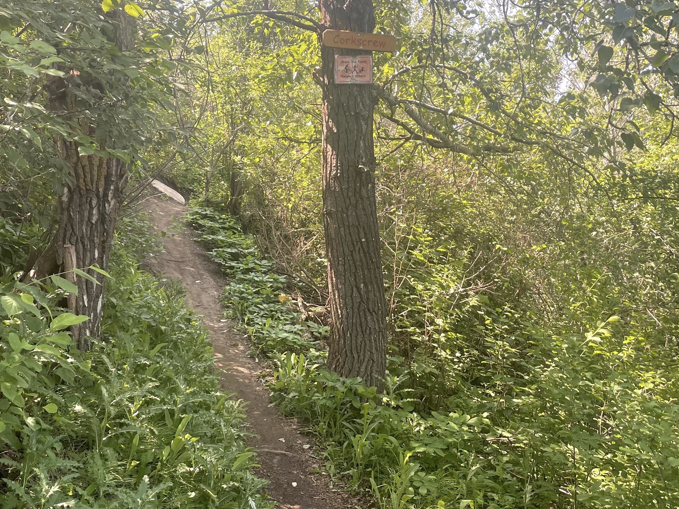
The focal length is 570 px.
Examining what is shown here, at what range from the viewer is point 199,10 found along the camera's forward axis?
5.26 meters

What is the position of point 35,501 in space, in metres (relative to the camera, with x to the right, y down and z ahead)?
(-1.56, 1.26, 2.96)

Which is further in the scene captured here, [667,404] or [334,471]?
[334,471]

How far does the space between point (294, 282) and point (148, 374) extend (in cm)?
424

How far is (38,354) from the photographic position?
2135 millimetres

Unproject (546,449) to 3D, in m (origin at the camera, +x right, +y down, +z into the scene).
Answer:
(1.63, 1.53, 4.63)

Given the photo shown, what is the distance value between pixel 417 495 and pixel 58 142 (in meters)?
3.86

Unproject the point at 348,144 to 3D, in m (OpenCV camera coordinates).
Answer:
(0.08, -1.07, 5.47)

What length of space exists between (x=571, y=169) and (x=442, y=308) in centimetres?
205

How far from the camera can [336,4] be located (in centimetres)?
533

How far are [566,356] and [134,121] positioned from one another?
12.8ft

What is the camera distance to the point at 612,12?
374 centimetres

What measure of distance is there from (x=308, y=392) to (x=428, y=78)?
3.69 m

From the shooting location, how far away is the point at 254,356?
22.8ft

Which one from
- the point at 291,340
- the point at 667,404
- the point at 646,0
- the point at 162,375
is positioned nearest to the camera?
the point at 646,0

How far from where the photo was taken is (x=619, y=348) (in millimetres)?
5753

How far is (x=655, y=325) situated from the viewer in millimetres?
6115

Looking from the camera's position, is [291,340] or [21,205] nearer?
[21,205]

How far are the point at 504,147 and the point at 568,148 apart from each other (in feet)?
2.02

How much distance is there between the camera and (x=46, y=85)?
411 cm

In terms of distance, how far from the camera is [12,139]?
3066 millimetres

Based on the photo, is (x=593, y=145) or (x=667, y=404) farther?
(x=593, y=145)

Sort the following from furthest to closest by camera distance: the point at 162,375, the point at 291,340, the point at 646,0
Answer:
1. the point at 291,340
2. the point at 162,375
3. the point at 646,0
